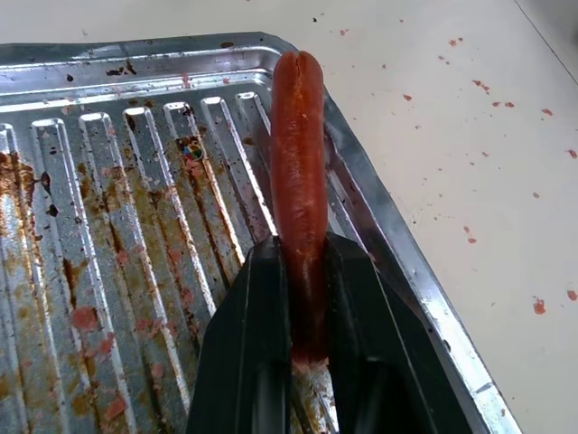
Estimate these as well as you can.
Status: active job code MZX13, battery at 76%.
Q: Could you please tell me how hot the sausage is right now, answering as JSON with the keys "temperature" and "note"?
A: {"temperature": null, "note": "The photo can't show how hot the sausage is."}
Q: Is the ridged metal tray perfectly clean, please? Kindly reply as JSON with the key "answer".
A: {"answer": "no"}
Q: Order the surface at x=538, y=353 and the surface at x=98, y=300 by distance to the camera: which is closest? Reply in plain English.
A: The surface at x=98, y=300 is closer.
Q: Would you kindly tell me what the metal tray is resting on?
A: A pale, flat surface
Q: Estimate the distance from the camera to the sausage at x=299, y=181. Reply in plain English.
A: The sausage at x=299, y=181 sits about 96 mm away.
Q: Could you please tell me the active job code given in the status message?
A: MZX13
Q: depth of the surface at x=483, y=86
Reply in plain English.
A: Roughly 177 mm.
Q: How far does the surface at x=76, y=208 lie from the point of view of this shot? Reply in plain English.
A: I'd estimate 102 mm.
